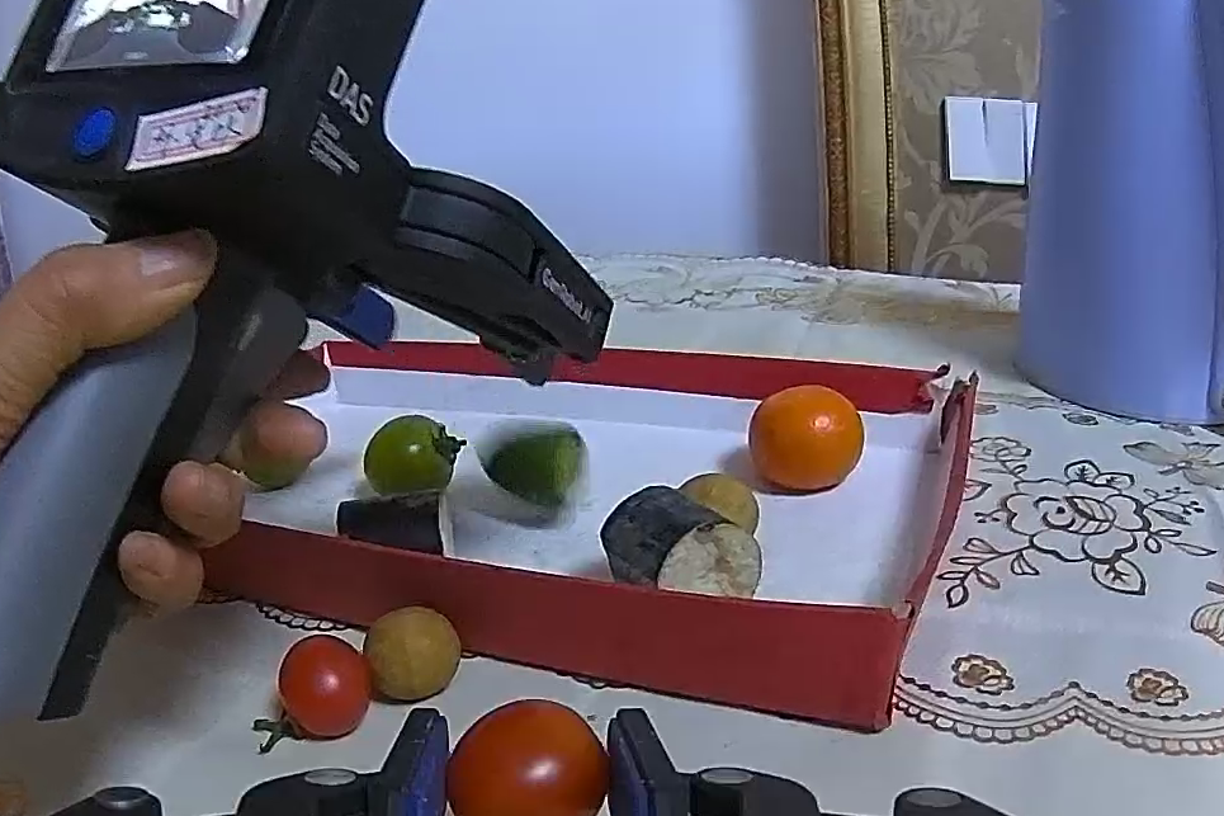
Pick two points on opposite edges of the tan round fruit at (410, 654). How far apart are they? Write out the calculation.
Real size ≈ 2.5 cm
Opposite edges: (369, 664), (459, 643)
Size in pixels = √((459 − 369)² + (664 − 643)²) = 92 px
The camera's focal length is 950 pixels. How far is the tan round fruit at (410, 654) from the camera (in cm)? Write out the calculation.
Distance from the camera = focal length × real size ÷ size in pixels = 950 × 2.5 ÷ 92 = 25.8 cm
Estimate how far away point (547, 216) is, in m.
1.101
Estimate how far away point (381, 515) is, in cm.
28.8
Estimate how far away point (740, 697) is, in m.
0.234
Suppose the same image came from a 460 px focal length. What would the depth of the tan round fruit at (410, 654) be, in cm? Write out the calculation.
Distance from the camera = focal length × real size ÷ size in pixels = 460 × 2.5 ÷ 92 = 12.5 cm
